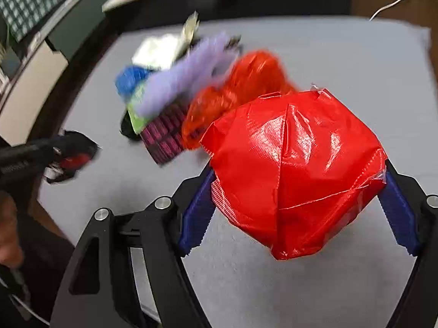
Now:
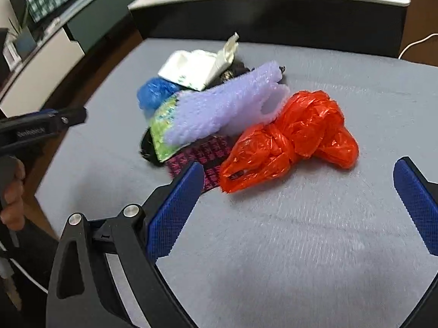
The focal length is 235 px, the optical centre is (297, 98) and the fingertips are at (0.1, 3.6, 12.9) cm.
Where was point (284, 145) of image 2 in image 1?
[234, 101]
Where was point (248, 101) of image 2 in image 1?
[200, 68]
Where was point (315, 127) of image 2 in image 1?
[255, 80]
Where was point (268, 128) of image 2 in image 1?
[219, 89]
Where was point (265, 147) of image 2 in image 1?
[216, 105]
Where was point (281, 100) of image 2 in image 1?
[231, 64]
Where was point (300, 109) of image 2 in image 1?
[244, 67]
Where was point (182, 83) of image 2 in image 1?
[153, 66]
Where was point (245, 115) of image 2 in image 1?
[200, 81]
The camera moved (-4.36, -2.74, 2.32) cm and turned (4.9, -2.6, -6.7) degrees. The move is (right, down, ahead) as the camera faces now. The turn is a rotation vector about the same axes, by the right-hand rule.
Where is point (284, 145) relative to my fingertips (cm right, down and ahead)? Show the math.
In image 1: (234, 101)
Lens distortion: small
Without the rotation = (234, 101) rotated by (-4.9, 2.6, 6.7) degrees = (244, 114)
Parallax in x = 244 - 284 = -40 px
Pixels from centre = 244 - 297 = -53 px
Depth = (focal length × move right - pixels from centre × move ahead) / parallax = (235 × (-4.36) - (-53) × 2.32) / (-40) = (-1024.6 - (-122.96)) / (-40) = -901.64 / (-40) = 22.5 cm
Right of the camera = (x - centre x) × depth / focal length = (284 - 297) × 22.5 / 235 = -1.2 cm
Down from the camera = (y - centre y) × depth / focal length = (145 - 98) × 22.5 / 235 = 4.5 cm
From the fingertips = (right, down, depth) - fingertips = (-1.2, 4.5, 22.5) - (0.1, 3.6, 12.9) = (-1.3, 0.9, 9.6) cm
Would the fingertips close on that exact spot? no
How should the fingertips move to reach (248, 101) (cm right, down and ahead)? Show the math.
In image 1: (200, 68)
Lens distortion: too large to triangulate
Depth by eye ≈ 21.8 cm
Right of the camera ≈ -4.7 cm
Down from the camera ≈ 0.3 cm
From the fingertips = (right, down, depth) - fingertips = (-4.7, 0.3, 21.8) - (0.1, 3.6, 12.9) = (-4.8, -3.3, 8.9) cm
Would the fingertips close on that exact spot? no
